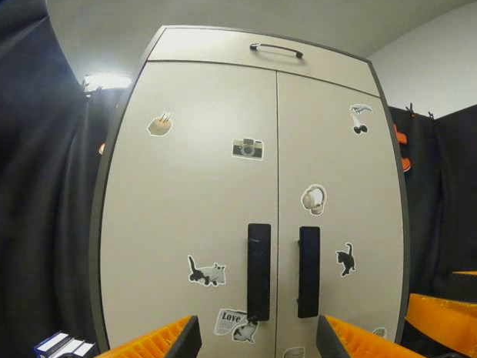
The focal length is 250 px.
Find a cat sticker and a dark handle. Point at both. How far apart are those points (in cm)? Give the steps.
Cat sticker: pixel (208, 276), depth ≈ 31.5 cm
Dark handle: pixel (308, 303), depth ≈ 30.5 cm
Difference across the image ≈ 14.0 cm
Depth difference = 31.5 - 30.5 = 1.0 cm
Distance = √(difference across the image² + depth difference²) = √(14.0² + 1.0²) = 14.0 cm
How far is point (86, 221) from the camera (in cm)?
74.1
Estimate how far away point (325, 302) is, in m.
0.343
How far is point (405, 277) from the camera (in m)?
0.380
